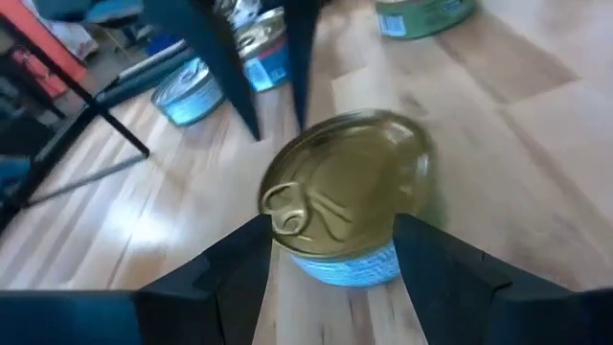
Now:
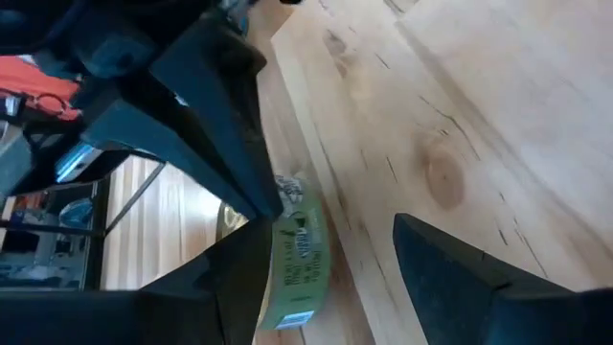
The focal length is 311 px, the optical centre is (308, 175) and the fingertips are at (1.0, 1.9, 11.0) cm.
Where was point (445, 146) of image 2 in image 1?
[557, 254]
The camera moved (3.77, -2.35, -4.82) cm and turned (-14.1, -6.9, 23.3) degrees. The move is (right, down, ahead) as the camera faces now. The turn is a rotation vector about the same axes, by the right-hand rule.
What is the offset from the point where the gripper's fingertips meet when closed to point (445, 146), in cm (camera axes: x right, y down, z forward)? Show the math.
Match in image 1: (557, 254)
Lens distortion: small
Without the rotation = (557, 254) rotated by (14.1, 6.9, -23.3) degrees = (624, 57)
Disparity in x = 624 - 445 = 179 px
Pixels from centre = 624 - 308 = 316 px
Depth = (focal length × move right - pixels from centre × move ahead) / disparity = (311 × 3.77 - 316 × (-4.82)) / 179 = (1172.47 - (-1523.12)) / 179 = 2695.59 / 179 = 15.1 cm
Right of the camera = (x - centre x) × depth / focal length = (445 - 308) × 15.1 / 311 = 6.7 cm
Down from the camera = (y - centre y) × depth / focal length = (146 - 175) × 15.1 / 311 = -1.4 cm
Offset = (right, down, depth) - fingertips = (6.7, -1.4, 15.1) - (1.0, 1.9, 11.0) = (5.7, -3.3, 4.1) cm
Would closing now pinch that exact spot? no
